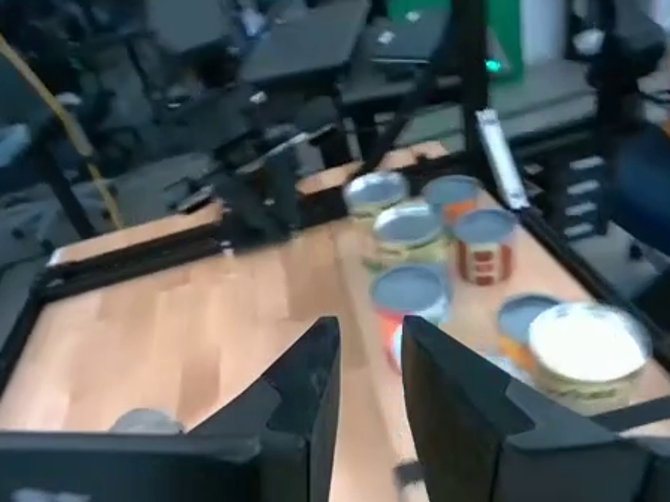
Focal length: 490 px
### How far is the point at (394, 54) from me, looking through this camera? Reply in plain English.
Close to 1.062 meters.

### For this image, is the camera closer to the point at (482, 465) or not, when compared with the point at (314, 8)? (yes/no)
yes

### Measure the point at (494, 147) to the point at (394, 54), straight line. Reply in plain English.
approx 0.462 meters

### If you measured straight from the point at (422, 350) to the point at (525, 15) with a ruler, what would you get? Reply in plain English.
~3.689 meters

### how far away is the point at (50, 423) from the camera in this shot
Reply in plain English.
Somewhere near 0.553 meters.

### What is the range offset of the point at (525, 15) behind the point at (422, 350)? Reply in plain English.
3.102 meters behind.

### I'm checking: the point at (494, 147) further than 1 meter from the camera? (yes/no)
no

